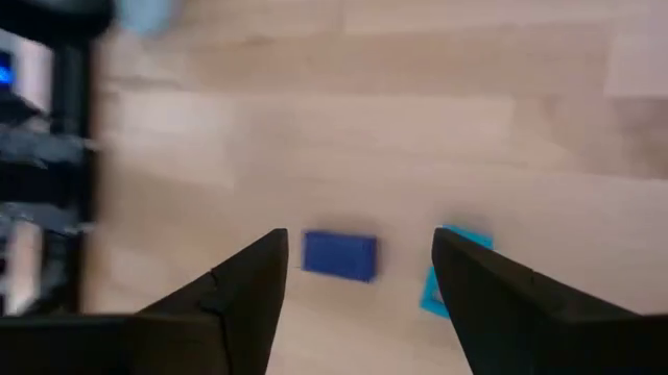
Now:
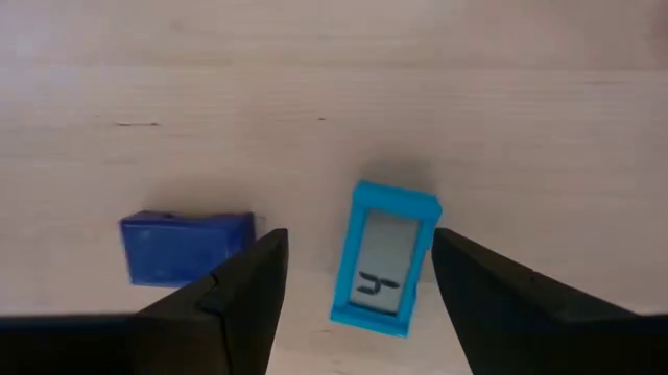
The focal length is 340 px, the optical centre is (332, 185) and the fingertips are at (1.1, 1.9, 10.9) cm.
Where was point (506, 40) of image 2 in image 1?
[538, 151]
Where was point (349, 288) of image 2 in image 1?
[431, 288]
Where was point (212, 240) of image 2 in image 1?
[353, 249]
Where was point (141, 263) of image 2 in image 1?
[311, 258]
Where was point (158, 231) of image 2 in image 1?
[322, 241]
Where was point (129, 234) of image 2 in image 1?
[308, 240]
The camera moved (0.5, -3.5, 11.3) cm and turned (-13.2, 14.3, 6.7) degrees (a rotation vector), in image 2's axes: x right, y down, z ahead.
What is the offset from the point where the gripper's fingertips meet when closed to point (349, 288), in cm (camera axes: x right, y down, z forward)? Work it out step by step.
Match in image 1: (431, 288)
Lens distortion: small
Corrected for the turn = (431, 288) rotated by (13.2, -14.3, -6.7) degrees = (347, 198)
Shift in y = 198 - 288 = -90 px
Pixels from centre = 198 - 185 = 13 px
Depth = (focal length * move down - pixels from centre * move ahead) / shift = (340 * (-3.5) - 13 * 11.3) / (-90) = (-1190 - 146.9) / (-90) = -1336.9 / (-90) = 14.9 cm
Right of the camera = (x - centre x) * depth / focal length = (349 - 332) * 14.9 / 340 = 0.7 cm
Down from the camera = (y - centre y) * depth / focal length = (288 - 185) * 14.9 / 340 = 4.5 cm
Offset = (right, down, depth) - fingertips = (0.7, 4.5, 14.9) - (1.1, 1.9, 10.9) = (-0.4, 2.6, 4.0) cm
Would the fingertips close on that exact spot? no
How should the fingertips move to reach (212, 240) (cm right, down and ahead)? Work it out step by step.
Match in image 1: (353, 249)
Lens distortion: small
Corrected for the turn = (353, 249) rotated by (13.2, -14.3, -6.7) degrees = (270, 172)
Shift in y = 172 - 240 = -68 px
Pixels from centre = 172 - 185 = -13 px
Depth = (focal length * move down - pixels from centre * move ahead) / shift = (340 * (-3.5) - (-13) * 11.3) / (-68) = (-1190 - (-146.9)) / (-68) = -1043.1 / (-68) = 15.3 cm
Right of the camera = (x - centre x) * depth / focal length = (212 - 332) * 15.3 / 340 = -5.4 cm
Down from the camera = (y - centre y) * depth / focal length = (240 - 185) * 15.3 / 340 = 2.5 cm
Offset = (right, down, depth) - fingertips = (-5.4, 2.5, 15.3) - (1.1, 1.9, 10.9) = (-6.5, 0.6, 4.4) cm
Would the fingertips close on that exact spot? no
